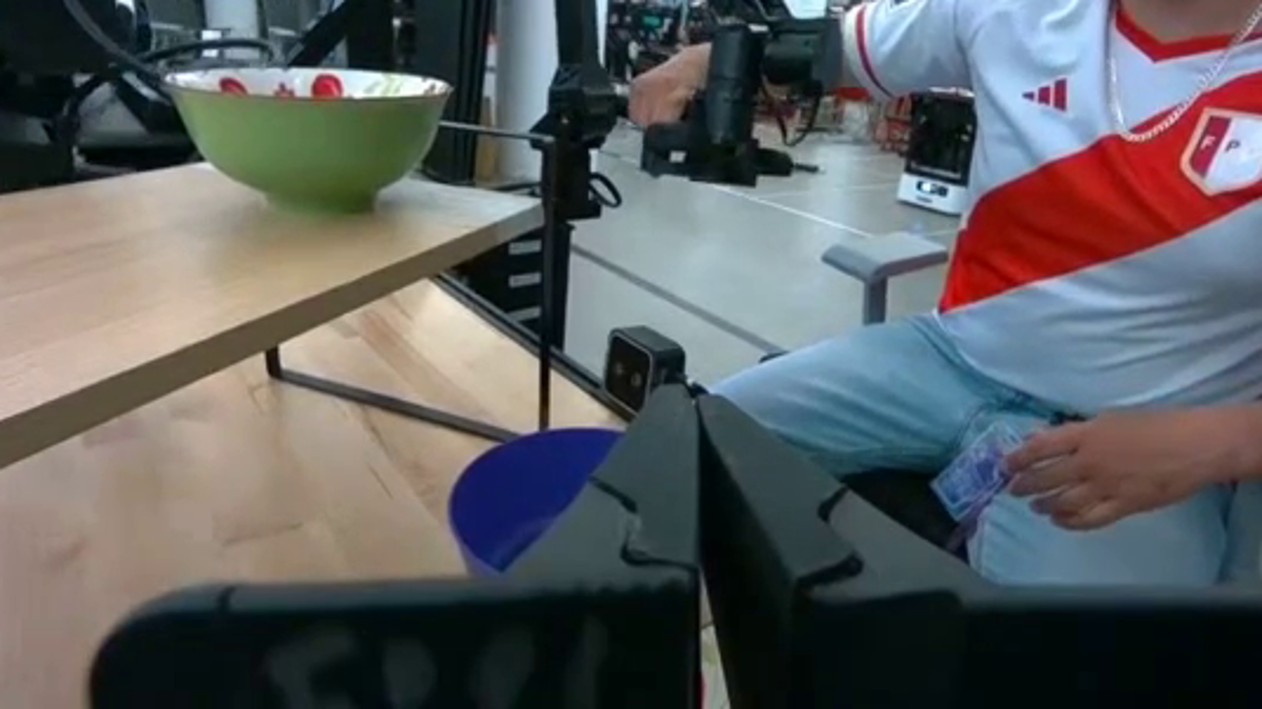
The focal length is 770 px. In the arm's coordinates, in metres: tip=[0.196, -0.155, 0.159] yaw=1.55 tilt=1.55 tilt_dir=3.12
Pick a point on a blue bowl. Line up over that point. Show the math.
Blue bowl: pixel (519, 486)
Where the gripper would land: (665, 685)
Gap right in the picture ~ -0.048 m
Gap up in the picture ~ 0.192 m
Picture right, in the arm's axes = (cos(yaw), sin(yaw)) = (cos(1.55), sin(1.55)) = (0.021, 1.000)
Picture up, in the arm's axes = (-sin(yaw), cos(yaw)) = (-1.000, 0.021)
Move = gap right * picture right + gap up * picture up = -0.048 * (0.021, 1.000) + 0.192 * (-1.000, 0.021) = (-0.193, -0.044) m
Target = tip + move = (0.196, -0.155) + (-0.193, -0.044) = (0.003, -0.199) m
Distance to move = sqrt((-0.193)**2 + (-0.044)**2) = 0.198 m
Lined up already (within 0.02 m)? 0.198 >= 0.02, so no
